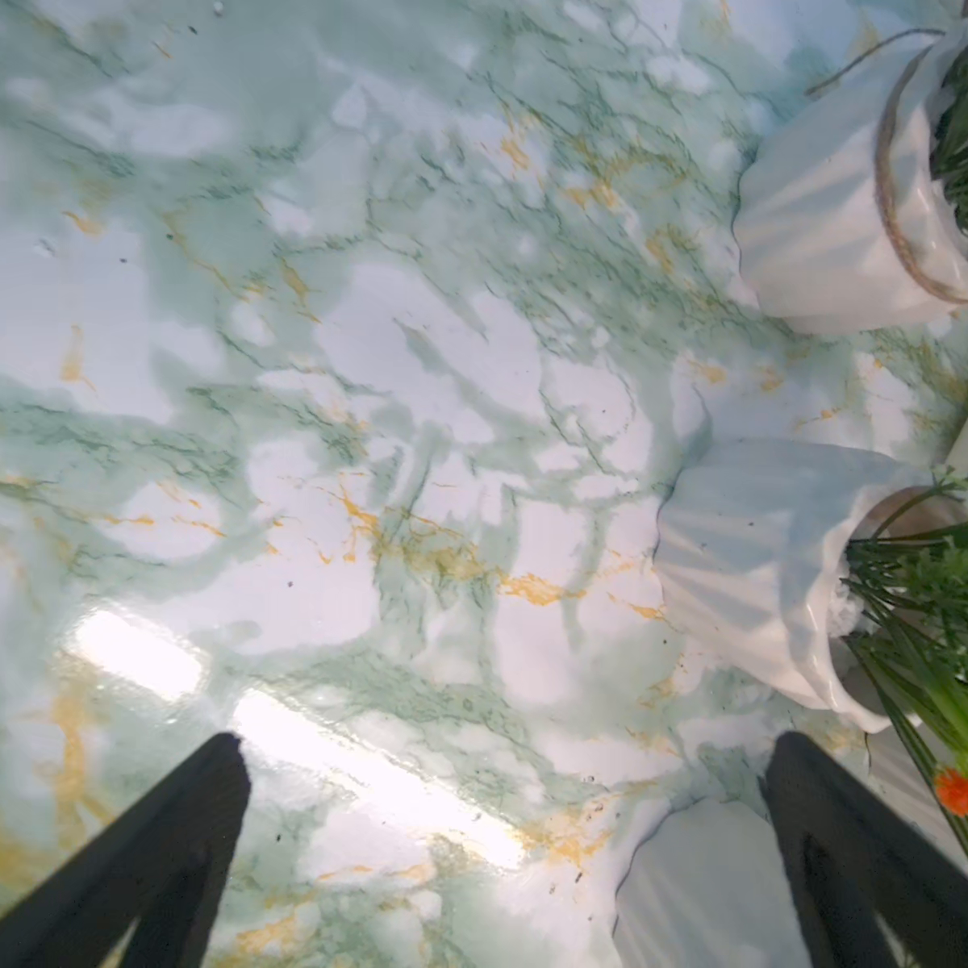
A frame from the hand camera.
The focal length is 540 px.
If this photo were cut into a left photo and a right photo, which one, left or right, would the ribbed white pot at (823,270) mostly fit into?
Right.
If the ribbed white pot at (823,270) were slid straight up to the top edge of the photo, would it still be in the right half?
Yes.
